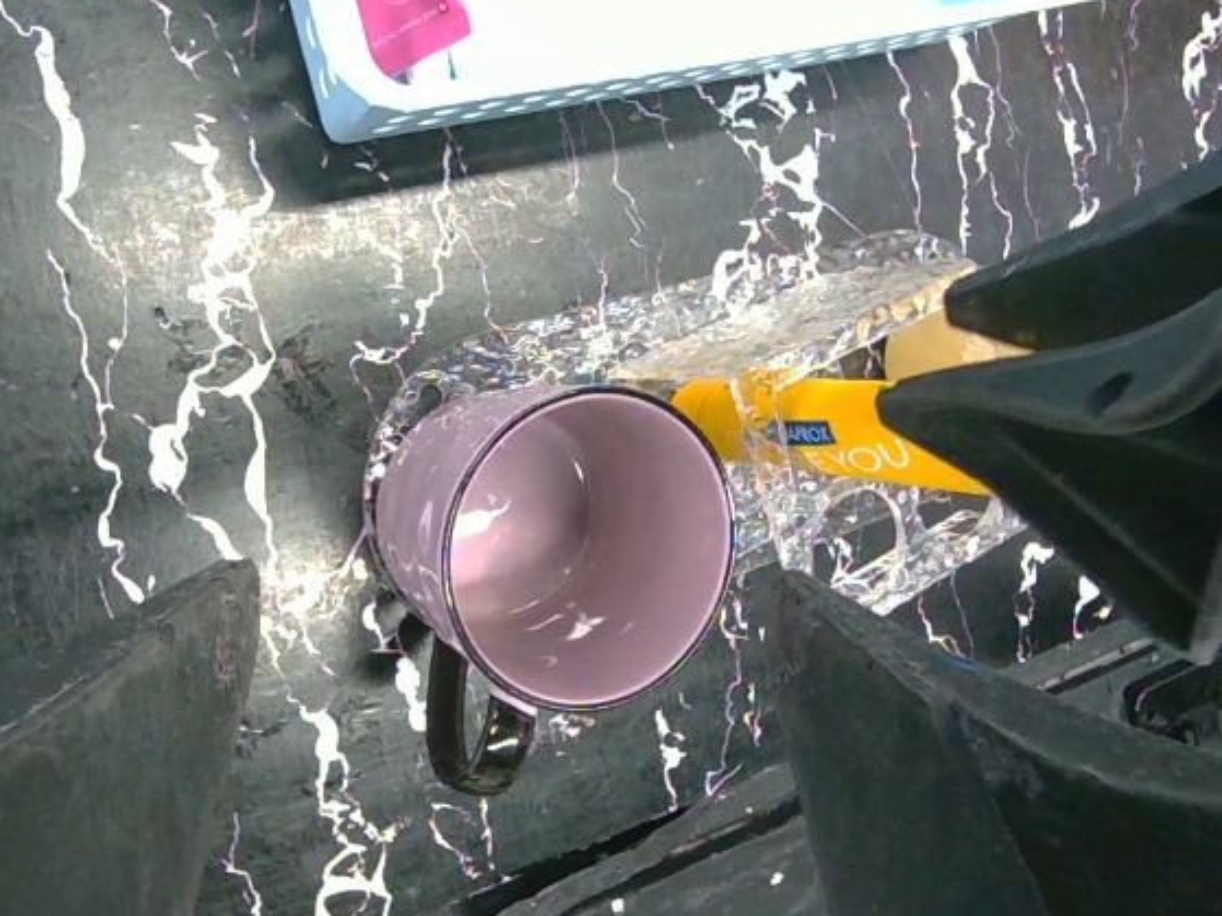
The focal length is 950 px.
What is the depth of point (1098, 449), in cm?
17.1
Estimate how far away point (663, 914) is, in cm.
38.9
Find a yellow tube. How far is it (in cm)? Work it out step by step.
Pixel: (814, 420)
Endpoints: (826, 474), (839, 378)
Size in pixels = √((839 - 826)² + (474 - 378)²) = 97 px
Real size ≈ 3.0 cm
Depth = focal length × real size / size in pixels = 950 × 3.0 / 97 = 29.4 cm
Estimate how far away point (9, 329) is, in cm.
27.7
